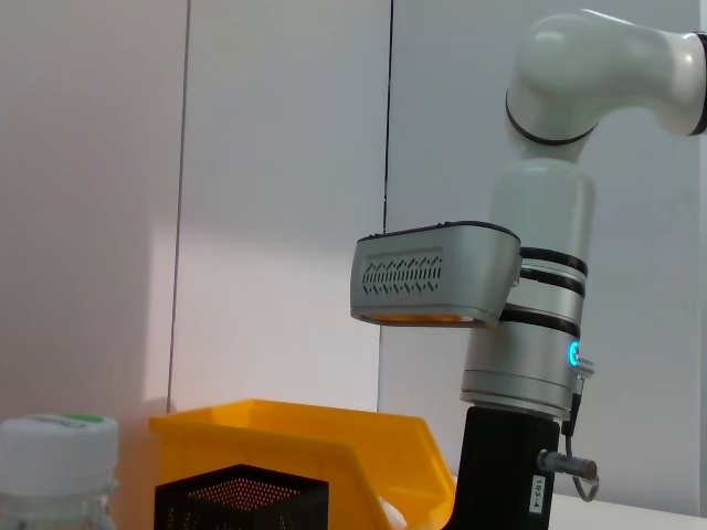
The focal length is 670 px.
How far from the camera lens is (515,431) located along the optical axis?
396mm

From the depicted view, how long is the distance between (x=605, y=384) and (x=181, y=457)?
0.540 meters

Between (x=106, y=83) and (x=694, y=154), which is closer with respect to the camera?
(x=106, y=83)

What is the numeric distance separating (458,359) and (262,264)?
33.4 centimetres

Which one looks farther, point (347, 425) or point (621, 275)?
point (621, 275)

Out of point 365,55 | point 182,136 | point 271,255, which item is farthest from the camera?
point 365,55

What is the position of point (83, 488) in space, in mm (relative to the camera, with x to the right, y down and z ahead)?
(-71, 60, 185)

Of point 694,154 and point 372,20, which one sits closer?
point 694,154

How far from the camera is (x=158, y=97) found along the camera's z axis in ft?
1.994

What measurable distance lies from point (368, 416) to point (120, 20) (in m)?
0.403

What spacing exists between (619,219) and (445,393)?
1.050 feet

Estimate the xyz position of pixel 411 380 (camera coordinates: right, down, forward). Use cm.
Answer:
(9.3, 15.9, 94.9)

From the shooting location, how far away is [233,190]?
696mm

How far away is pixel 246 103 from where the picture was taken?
0.713 meters

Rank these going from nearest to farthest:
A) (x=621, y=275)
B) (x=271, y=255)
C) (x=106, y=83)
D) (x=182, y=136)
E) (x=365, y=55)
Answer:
(x=106, y=83) → (x=182, y=136) → (x=271, y=255) → (x=621, y=275) → (x=365, y=55)

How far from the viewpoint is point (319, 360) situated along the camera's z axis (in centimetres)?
83.5

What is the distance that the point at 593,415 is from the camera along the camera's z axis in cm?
83.8

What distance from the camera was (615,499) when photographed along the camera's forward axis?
32.27 inches

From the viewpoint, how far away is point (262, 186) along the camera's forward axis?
735 millimetres

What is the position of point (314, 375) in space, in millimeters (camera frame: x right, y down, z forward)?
(-38, 133, 825)

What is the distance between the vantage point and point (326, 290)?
84.7 centimetres

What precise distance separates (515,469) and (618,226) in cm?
53.4

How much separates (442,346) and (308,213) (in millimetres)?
277
